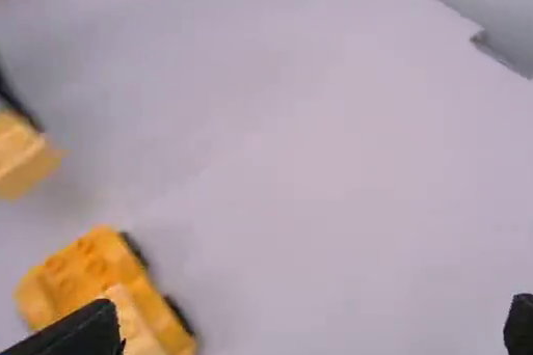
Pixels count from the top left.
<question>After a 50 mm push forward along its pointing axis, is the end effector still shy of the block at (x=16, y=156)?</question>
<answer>Yes.</answer>
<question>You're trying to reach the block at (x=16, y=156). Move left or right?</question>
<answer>Left.</answer>
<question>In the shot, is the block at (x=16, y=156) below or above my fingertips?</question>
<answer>Above.</answer>
